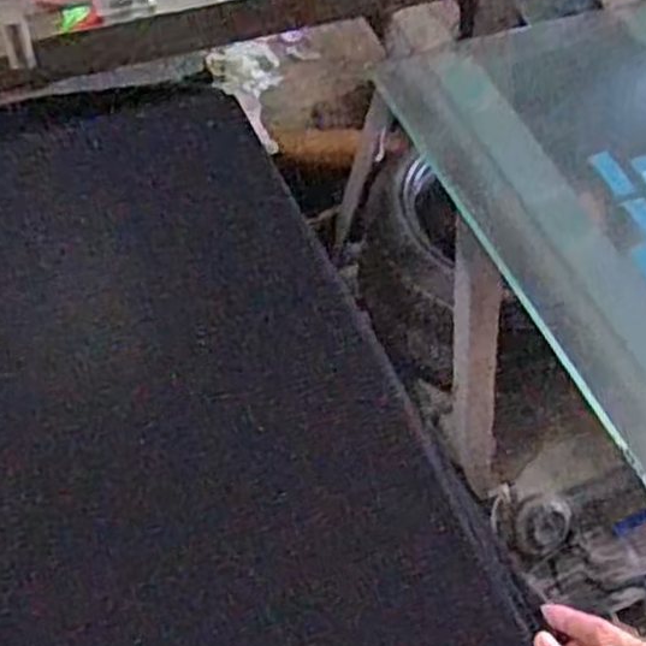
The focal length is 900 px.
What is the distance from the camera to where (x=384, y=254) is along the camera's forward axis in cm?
157.1

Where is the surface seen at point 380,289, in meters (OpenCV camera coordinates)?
(0.103, -0.055, 1.580)

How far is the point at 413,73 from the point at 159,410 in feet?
1.66

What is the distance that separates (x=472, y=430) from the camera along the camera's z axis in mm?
1461

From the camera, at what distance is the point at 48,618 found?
0.63 meters

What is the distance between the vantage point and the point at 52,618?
633 millimetres

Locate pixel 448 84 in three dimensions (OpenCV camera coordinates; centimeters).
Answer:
(13.1, -24.5, 95.8)

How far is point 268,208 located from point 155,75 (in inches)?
9.55

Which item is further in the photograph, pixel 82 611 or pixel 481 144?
pixel 481 144

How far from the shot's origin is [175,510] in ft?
2.26

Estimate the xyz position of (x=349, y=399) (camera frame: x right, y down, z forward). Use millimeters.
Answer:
(22, 63, 720)

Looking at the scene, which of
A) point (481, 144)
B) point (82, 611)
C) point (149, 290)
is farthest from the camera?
point (481, 144)

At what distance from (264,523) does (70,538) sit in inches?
5.70

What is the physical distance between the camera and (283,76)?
2.49 metres

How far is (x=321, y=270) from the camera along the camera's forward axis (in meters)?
0.77

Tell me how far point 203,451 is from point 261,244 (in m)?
0.19

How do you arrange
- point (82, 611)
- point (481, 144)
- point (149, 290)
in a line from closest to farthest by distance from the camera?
1. point (82, 611)
2. point (149, 290)
3. point (481, 144)

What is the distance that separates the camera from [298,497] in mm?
700

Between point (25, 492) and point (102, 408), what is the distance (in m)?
0.09

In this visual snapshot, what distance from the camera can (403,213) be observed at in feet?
4.93
